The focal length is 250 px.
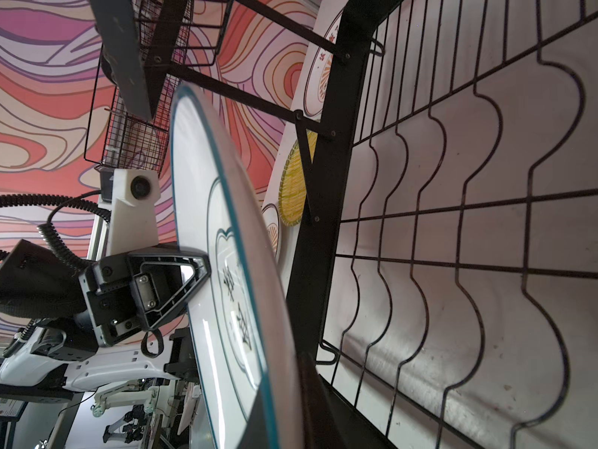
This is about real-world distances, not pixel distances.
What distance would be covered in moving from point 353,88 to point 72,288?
365mm

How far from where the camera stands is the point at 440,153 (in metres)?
0.208

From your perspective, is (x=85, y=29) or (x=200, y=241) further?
(x=85, y=29)

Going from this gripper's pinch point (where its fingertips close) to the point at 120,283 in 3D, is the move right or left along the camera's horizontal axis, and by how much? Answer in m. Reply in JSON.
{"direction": "left", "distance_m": 0.146}

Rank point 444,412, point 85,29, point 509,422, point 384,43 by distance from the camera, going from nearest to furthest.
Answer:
point 509,422 < point 444,412 < point 384,43 < point 85,29

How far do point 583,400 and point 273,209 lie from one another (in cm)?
48.5

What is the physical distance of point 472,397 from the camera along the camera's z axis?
16.1cm

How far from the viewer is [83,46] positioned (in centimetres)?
52.6

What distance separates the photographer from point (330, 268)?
0.944 feet

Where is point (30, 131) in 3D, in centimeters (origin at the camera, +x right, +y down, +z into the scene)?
(-59.8, -19.5, 52.7)

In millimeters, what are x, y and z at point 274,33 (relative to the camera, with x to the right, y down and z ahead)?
(-67, -473, 661)

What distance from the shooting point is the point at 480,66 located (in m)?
0.192

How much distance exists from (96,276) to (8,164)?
24.03 inches

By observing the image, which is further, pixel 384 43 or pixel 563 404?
pixel 384 43

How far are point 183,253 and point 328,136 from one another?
0.631ft

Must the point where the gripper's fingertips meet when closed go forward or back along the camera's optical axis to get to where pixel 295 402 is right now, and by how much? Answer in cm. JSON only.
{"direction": "back", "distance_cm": 3.6}

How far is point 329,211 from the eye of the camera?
288 mm

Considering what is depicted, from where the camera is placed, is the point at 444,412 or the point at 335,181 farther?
the point at 335,181

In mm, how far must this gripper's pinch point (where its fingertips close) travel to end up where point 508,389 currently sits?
139

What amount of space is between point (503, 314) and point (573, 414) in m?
0.045

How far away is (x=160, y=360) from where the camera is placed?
1.352 feet

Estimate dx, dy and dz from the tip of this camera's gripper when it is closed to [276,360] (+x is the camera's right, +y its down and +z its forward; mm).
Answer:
(1, -21, -36)

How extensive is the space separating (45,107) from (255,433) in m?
0.781

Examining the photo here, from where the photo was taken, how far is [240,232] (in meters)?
0.064

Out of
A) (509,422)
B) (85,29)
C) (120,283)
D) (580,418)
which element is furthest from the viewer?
(85,29)

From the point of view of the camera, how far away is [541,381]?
136 mm

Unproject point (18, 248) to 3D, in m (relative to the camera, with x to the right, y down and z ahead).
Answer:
(-0.252, 0.020, 0.212)
